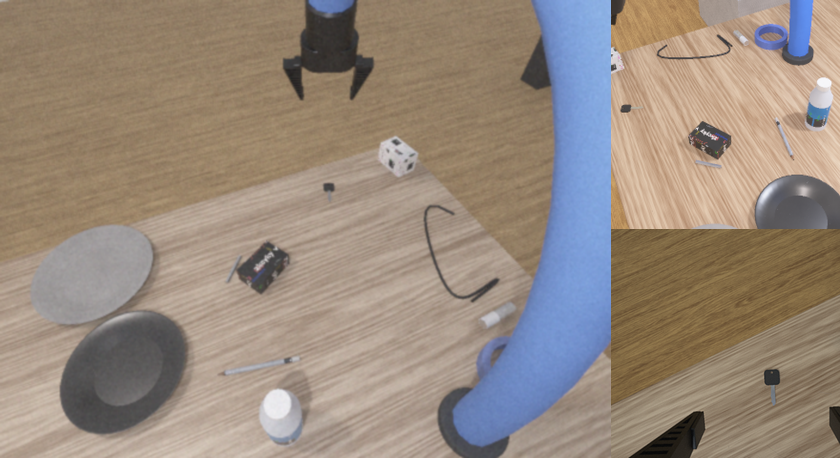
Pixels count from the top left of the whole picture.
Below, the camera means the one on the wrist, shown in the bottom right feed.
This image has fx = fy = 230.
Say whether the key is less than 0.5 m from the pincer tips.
yep
